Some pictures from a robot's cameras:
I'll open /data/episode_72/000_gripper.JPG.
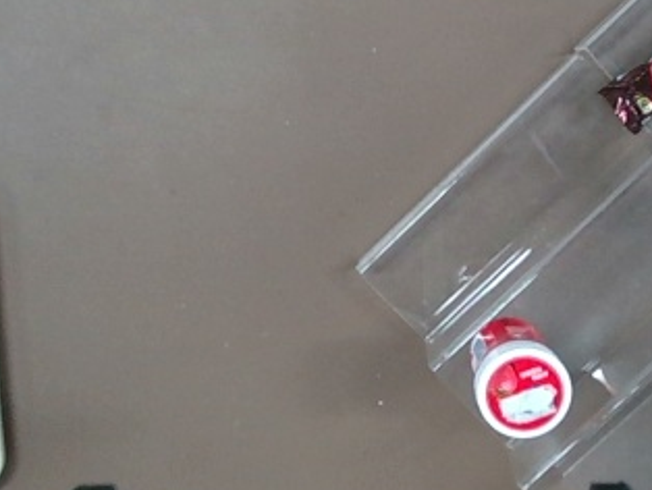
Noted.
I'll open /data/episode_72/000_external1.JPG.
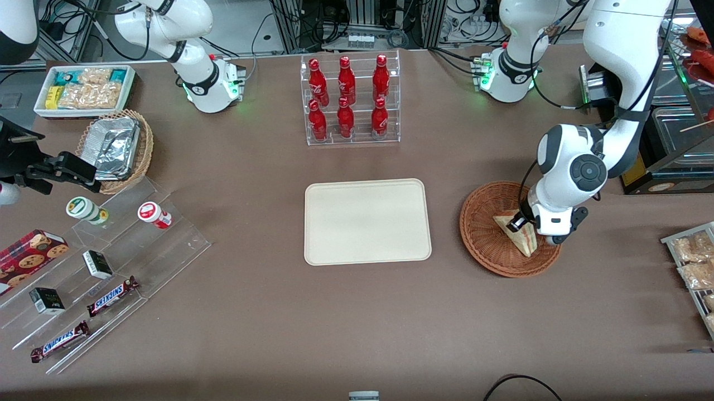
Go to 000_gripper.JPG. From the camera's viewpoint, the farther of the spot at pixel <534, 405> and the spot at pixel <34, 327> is the spot at pixel <34, 327>.
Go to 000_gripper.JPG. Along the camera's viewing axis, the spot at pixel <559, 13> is 582mm out.
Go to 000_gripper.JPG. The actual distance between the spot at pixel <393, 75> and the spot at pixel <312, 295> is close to 177mm.
